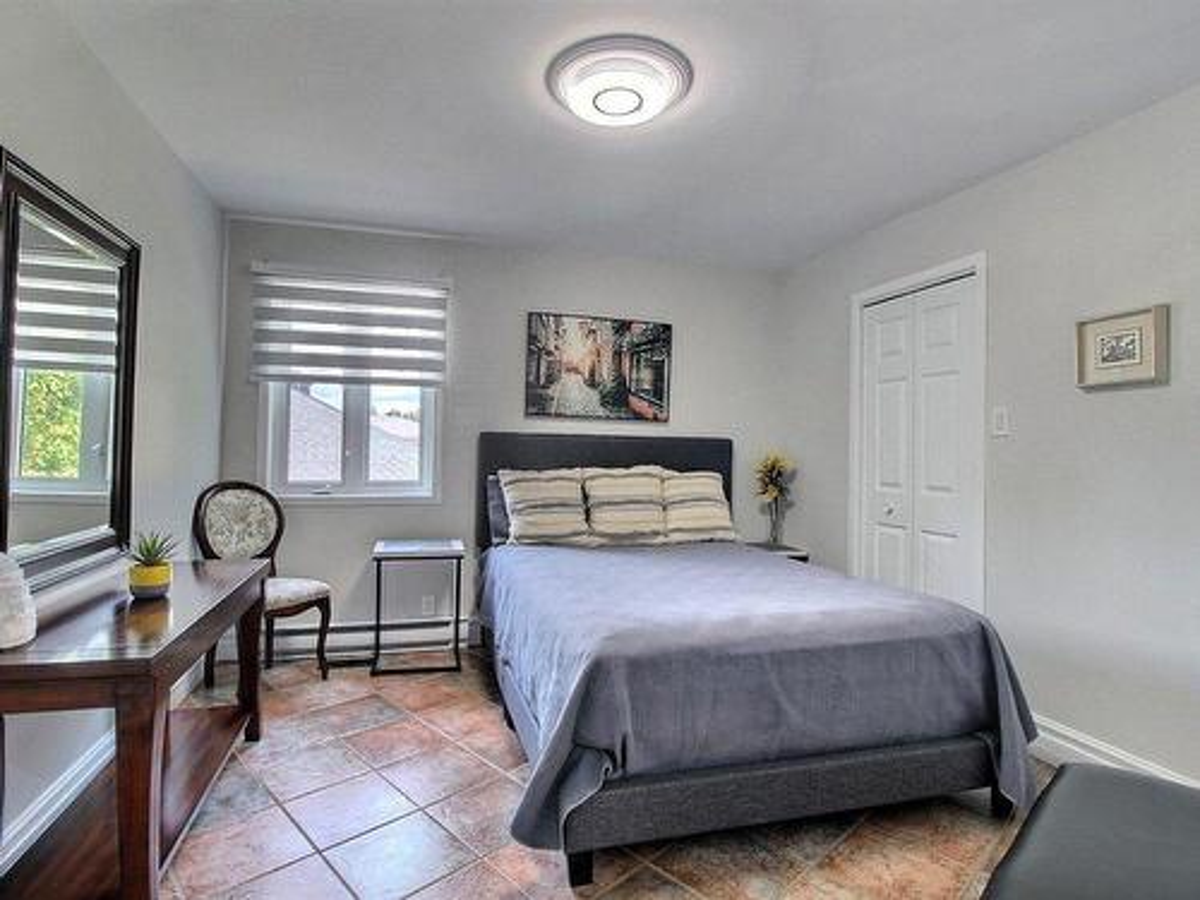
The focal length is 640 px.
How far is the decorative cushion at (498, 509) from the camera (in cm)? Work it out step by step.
Edges: (494, 473), (500, 544)
Physical size ≈ 39.6 cm
Apparent size = √((500 − 494)² + (544 − 473)²) = 71 px
Distance from the camera = focal length × physical size / apparent size = 640 × 39.6 / 71 = 357.0 cm
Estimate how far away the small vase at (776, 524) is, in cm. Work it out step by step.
Edges: (776, 498), (776, 545)
Physical size ≈ 31.7 cm
Apparent size = 545 − 498 = 47 px
Distance from the camera = focal length × physical size / apparent size = 640 × 31.7 / 47 = 431.7 cm
